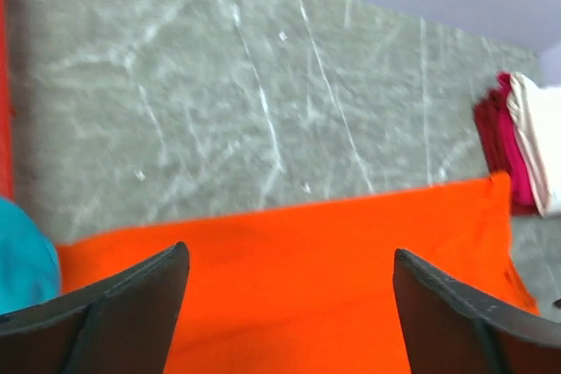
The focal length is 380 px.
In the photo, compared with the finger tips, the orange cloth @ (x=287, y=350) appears lower.
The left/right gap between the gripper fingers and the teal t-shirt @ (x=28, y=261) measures 15 centimeters left.
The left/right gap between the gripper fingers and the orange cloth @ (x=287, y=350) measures 1 centimeter left.
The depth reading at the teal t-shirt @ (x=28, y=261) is 21 centimeters.
